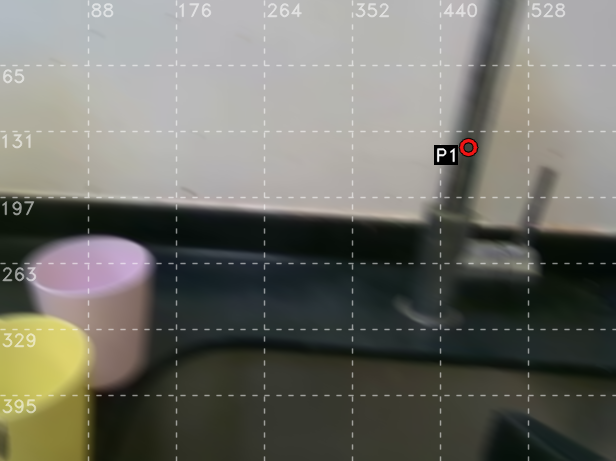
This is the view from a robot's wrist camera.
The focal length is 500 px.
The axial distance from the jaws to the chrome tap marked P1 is 280 mm.
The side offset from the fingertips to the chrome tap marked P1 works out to 151 mm right.
